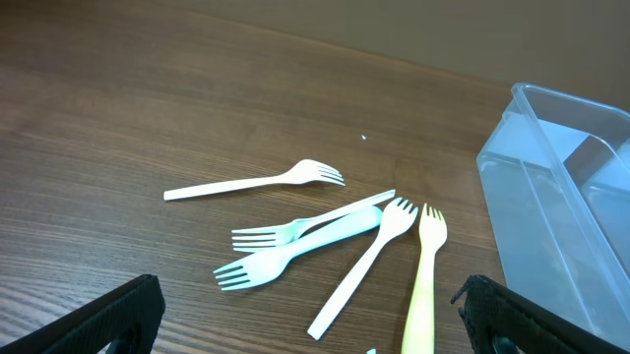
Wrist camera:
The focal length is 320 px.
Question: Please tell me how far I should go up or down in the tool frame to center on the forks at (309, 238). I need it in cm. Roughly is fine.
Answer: down: 9 cm

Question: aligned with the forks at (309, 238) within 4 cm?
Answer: no

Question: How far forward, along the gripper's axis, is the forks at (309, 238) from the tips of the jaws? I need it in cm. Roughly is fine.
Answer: 14 cm

